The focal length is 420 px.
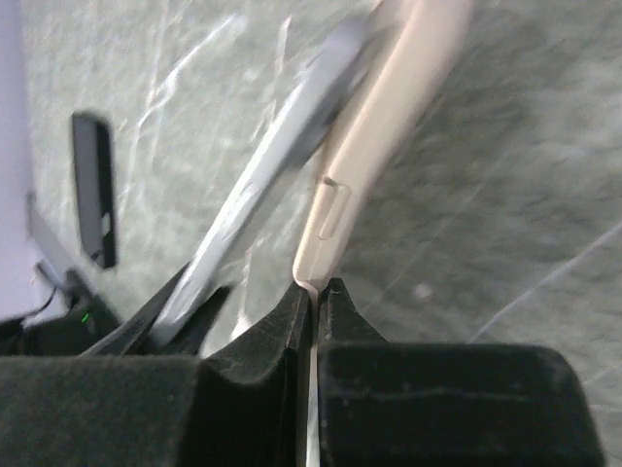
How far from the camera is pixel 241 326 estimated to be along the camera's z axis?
0.944 feet

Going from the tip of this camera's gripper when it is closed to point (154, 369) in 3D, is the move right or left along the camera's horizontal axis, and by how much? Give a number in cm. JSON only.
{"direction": "left", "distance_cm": 1.6}

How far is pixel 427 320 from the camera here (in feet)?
0.59

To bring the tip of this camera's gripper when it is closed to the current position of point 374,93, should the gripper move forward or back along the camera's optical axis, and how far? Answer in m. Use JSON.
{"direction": "back", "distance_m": 0.057}

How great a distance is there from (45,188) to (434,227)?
0.60 metres

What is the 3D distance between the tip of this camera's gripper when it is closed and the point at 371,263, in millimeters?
53

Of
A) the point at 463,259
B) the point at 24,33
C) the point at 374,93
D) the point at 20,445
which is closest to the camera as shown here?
the point at 20,445

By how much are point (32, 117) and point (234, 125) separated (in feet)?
1.55

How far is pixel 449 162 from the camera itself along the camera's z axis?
160mm

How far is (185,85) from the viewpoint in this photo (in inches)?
11.42

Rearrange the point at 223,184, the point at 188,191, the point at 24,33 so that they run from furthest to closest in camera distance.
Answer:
the point at 24,33 → the point at 188,191 → the point at 223,184

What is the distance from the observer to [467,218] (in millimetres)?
158

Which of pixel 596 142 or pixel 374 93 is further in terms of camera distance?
pixel 596 142

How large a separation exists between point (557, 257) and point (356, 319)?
0.270 feet

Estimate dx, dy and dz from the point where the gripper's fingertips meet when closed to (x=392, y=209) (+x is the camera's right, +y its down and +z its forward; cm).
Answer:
(3.2, -2.8, 3.4)

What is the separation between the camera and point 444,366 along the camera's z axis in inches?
1.27

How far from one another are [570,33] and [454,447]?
138 millimetres

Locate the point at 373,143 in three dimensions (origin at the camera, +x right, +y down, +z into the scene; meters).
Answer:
(0.015, -0.021, 0.099)

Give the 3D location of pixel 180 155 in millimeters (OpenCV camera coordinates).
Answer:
(-94, -56, 310)

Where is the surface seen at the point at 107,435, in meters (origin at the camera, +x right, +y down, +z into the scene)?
(-0.014, 0.014, 0.031)

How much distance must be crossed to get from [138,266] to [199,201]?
139mm

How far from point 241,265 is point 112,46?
0.768 feet

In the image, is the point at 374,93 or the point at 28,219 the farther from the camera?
the point at 28,219

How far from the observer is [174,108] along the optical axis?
1.002 ft

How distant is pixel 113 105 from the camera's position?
38.3 cm

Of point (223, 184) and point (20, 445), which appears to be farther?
point (223, 184)

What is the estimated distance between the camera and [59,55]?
1.527ft
